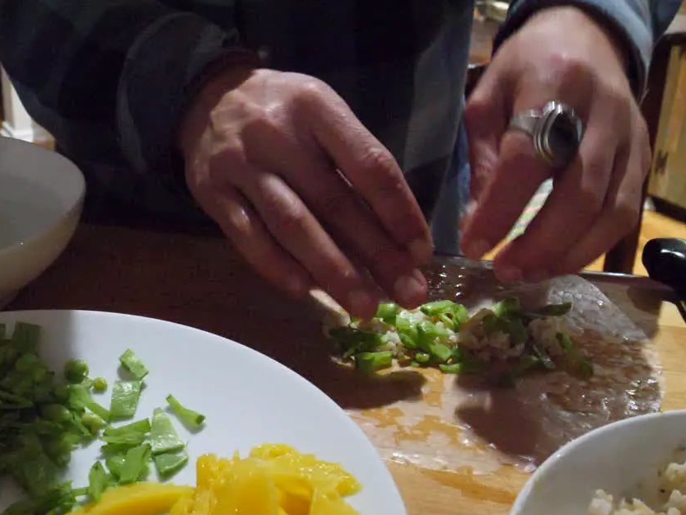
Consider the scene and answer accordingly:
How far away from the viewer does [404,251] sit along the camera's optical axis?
0.65 meters

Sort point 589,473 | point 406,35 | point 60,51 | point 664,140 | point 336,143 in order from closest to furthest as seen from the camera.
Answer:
point 589,473 → point 336,143 → point 60,51 → point 406,35 → point 664,140

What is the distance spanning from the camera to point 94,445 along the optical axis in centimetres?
56

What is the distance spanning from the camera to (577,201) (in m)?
0.66

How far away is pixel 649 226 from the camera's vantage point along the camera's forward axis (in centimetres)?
265

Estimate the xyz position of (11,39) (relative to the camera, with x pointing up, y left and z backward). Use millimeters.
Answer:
(219, 333, -813)

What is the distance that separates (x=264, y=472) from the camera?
0.48m

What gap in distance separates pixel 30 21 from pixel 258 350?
0.40 meters

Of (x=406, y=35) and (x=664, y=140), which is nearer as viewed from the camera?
(x=406, y=35)

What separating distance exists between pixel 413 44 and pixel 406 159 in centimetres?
13

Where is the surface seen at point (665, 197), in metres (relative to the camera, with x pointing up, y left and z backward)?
(0.18, -0.98, -2.63)

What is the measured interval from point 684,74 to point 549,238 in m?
1.98

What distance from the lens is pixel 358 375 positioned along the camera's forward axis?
2.21ft

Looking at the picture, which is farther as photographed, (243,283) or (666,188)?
(666,188)

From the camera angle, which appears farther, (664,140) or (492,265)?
(664,140)

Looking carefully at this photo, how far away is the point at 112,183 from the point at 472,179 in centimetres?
43

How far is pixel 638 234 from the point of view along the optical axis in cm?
161

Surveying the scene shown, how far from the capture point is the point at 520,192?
2.17 ft

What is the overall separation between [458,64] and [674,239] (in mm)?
370

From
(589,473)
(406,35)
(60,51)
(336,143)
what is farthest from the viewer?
(406,35)

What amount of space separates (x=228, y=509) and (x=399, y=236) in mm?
260

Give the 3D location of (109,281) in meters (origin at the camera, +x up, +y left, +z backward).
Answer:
(-0.02, 0.22, -0.77)

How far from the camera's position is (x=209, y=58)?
26.2 inches
